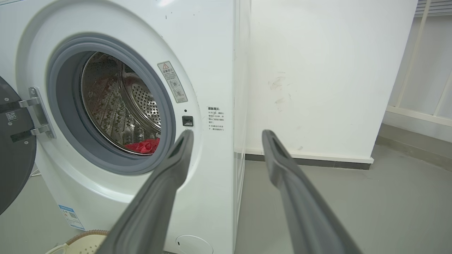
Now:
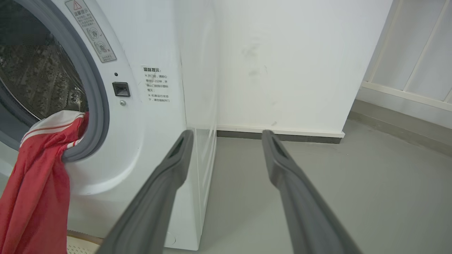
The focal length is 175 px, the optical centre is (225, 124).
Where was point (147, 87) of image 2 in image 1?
[209, 120]
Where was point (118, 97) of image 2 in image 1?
[184, 126]
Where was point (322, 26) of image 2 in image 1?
[342, 60]
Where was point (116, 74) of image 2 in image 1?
[185, 110]
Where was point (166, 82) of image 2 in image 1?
[222, 116]
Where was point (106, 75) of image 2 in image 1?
[178, 111]
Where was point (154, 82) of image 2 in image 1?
[214, 117]
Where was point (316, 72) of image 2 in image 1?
[339, 100]
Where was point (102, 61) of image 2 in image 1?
[177, 102]
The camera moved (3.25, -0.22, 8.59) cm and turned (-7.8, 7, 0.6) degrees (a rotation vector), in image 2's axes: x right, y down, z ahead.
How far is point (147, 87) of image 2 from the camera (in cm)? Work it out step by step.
Match in image 1: (209, 120)
Lens distortion: small
With the camera's turn undone = (209, 120) rotated by (7.8, -7, -0.6) degrees = (187, 96)
Shift in x = 187 - 147 = 40 px
Pixels from centre = 187 - 225 = -38 px
Depth = (focal length * move right - pixels from centre * move ahead) / shift = (175 * 3.25 - (-38) * 8.59) / 40 = (568.75 - (-326.42)) / 40 = 895.17 / 40 = 22.4 cm
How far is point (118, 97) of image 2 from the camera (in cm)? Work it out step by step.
Match in image 1: (184, 126)
Lens distortion: small
With the camera's turn undone = (184, 126) rotated by (7.8, -7, -0.6) degrees = (160, 102)
Shift in x = 160 - 118 = 42 px
Pixels from centre = 160 - 225 = -65 px
Depth = (focal length * move right - pixels from centre * move ahead) / shift = (175 * 3.25 - (-65) * 8.59) / 42 = (568.75 - (-558.35)) / 42 = 1127.1 / 42 = 26.8 cm
